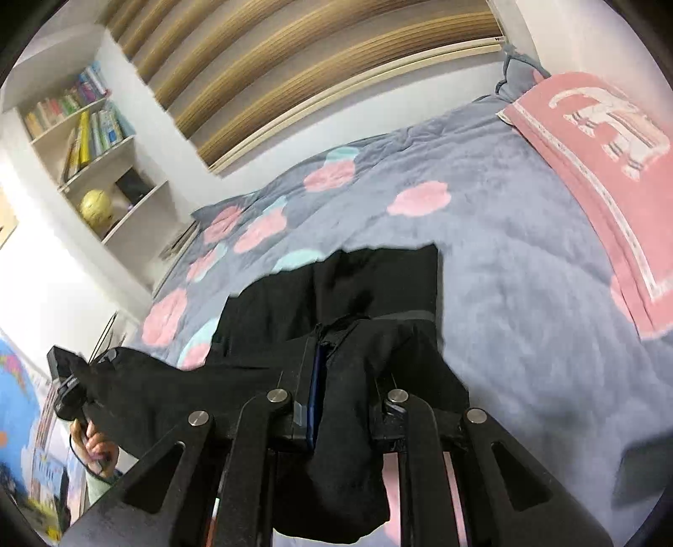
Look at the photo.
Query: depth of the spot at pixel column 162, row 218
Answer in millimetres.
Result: 1212mm
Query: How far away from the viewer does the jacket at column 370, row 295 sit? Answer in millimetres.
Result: 400mm
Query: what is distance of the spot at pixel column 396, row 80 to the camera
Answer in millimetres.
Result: 691mm
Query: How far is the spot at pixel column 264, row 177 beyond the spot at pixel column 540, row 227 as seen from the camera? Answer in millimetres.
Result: 747mm
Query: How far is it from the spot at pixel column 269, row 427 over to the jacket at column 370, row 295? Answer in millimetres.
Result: 344mm
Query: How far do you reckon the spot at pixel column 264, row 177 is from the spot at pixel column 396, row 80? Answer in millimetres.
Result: 700mm
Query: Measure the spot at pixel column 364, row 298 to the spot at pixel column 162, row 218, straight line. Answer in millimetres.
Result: 1361mm
